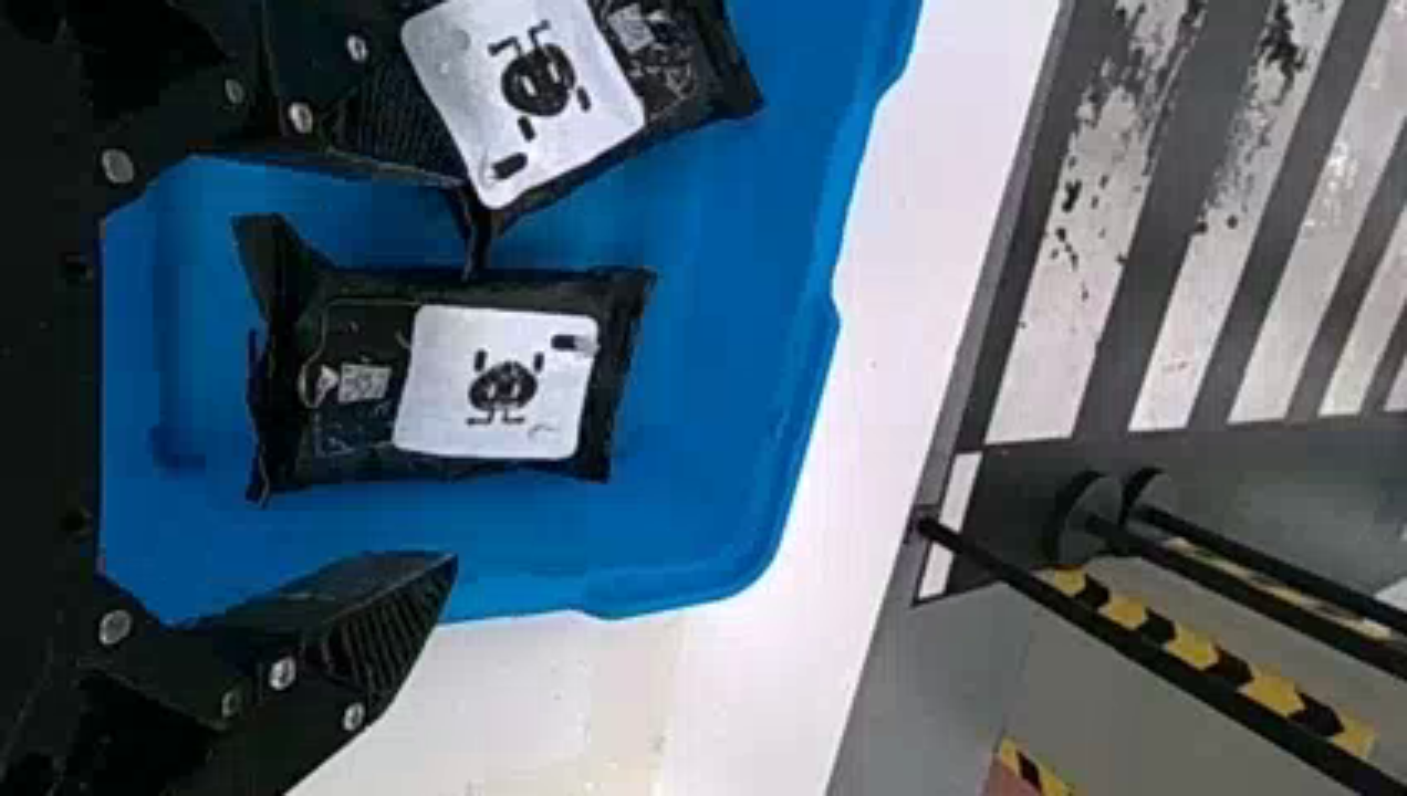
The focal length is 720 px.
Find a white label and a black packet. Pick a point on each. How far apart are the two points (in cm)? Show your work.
White label: at (499, 363), depth ≈ 25.2 cm
Black packet: at (436, 376), depth ≈ 24.1 cm
Gap across the image ≈ 1.9 cm
Depth gap = 25.2 - 24.1 = 1.1 cm
Total distance = √(gap across the image² + depth gap²) = √(1.9² + 1.1²) = 2.2 cm
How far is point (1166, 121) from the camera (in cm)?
182.1
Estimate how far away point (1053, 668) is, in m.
2.270
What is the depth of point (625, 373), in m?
0.279
